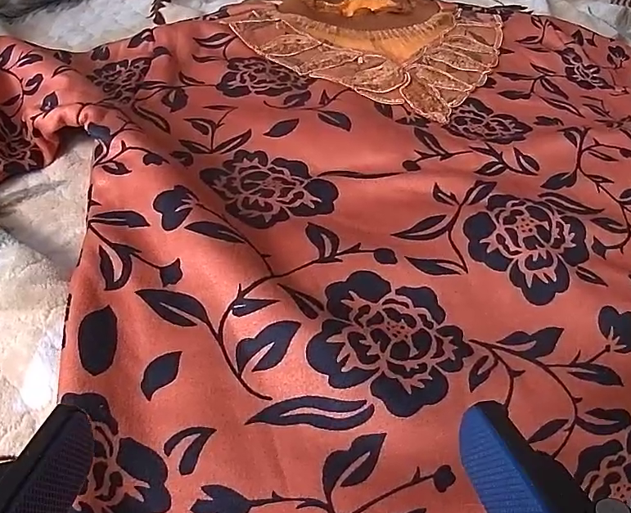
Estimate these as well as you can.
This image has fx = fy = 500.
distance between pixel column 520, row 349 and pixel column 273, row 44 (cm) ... 37.9
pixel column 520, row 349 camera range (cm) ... 26.5
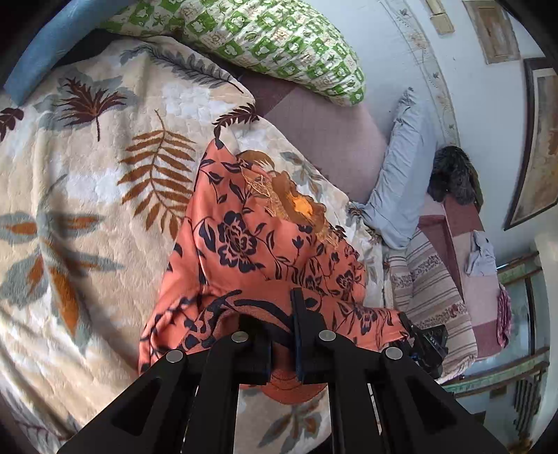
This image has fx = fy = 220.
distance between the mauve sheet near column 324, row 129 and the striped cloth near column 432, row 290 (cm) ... 82.6
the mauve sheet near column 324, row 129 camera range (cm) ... 57.4
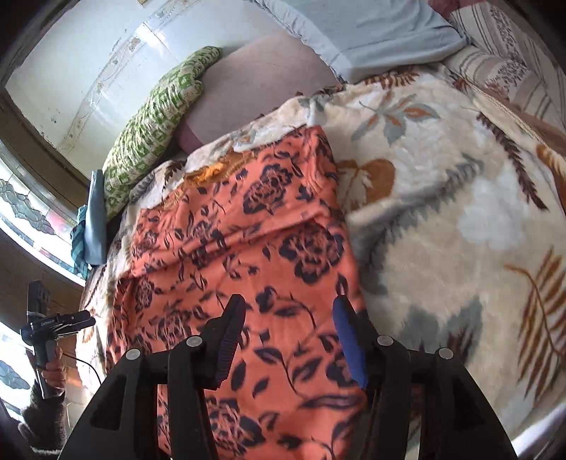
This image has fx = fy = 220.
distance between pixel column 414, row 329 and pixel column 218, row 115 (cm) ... 63.9
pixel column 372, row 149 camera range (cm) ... 27.8
